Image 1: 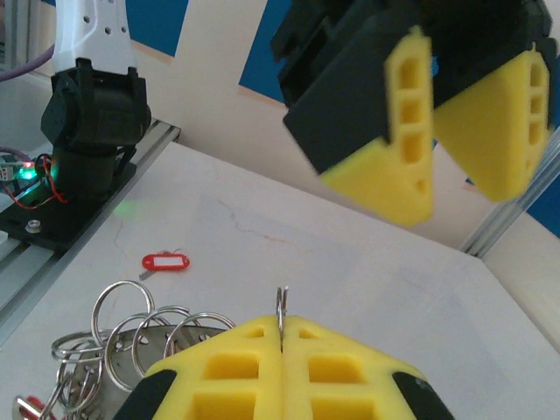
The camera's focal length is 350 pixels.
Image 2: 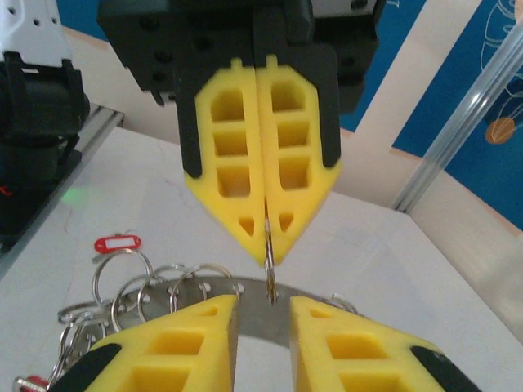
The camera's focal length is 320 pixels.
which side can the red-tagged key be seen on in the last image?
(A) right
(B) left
B
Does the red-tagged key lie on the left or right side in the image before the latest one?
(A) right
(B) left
B
